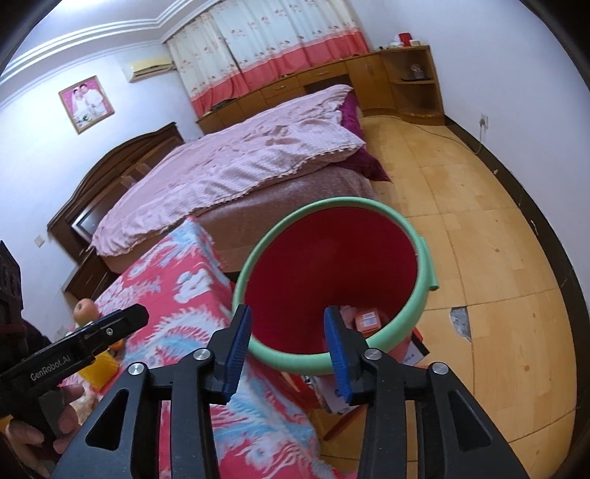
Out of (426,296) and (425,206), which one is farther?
(425,206)

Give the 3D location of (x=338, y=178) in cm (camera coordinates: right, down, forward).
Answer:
(13.4, -20.5, 60.4)

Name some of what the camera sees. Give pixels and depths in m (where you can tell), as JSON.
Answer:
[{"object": "small orange box", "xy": [367, 320], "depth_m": 0.388}, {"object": "apple", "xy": [86, 310]}]

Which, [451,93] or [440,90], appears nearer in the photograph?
[451,93]

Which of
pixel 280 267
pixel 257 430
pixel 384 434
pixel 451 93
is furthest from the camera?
pixel 451 93

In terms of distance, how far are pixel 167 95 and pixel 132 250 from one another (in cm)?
266.6

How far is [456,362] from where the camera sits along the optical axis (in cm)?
48.4

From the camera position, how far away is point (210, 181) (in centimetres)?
80.9

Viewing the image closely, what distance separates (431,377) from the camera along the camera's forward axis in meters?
0.060

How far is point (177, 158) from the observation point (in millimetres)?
1957

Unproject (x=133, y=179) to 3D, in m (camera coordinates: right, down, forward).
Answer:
(-1.625, -0.752, 1.875)

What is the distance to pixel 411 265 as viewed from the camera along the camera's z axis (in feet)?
0.830

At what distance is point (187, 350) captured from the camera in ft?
0.727

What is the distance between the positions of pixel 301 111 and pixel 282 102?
172.0 cm

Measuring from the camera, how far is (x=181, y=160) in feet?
6.074

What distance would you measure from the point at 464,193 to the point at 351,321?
1056mm

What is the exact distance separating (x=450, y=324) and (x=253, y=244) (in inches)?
28.85

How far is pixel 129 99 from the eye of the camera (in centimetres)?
177.5
